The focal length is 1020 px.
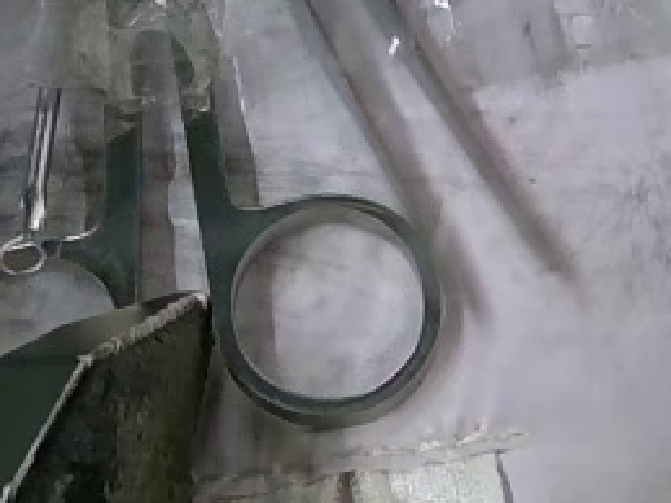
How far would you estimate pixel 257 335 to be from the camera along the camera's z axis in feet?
0.340

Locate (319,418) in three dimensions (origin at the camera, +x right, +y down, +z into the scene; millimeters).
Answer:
(-1, 16, 95)

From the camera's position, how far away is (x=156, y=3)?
12.7 centimetres

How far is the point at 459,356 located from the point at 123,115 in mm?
48

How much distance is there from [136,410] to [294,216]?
3.1 centimetres

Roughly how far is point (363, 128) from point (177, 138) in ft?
0.068

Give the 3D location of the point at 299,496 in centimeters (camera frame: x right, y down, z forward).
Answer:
(-0.3, 2.2, 9.3)

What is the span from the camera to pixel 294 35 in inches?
4.88

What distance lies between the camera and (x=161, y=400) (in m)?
0.090

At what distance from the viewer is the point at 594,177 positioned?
10.8cm

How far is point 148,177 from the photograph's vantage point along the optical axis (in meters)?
0.114

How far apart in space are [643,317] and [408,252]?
0.082ft

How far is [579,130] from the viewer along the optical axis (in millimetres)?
112

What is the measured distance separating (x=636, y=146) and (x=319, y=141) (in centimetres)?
3.5

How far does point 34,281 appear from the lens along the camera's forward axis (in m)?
0.108

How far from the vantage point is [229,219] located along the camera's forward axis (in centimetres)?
10.9

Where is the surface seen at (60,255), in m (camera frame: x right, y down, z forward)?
(-0.028, 0.000, 0.109)

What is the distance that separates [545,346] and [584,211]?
0.053ft
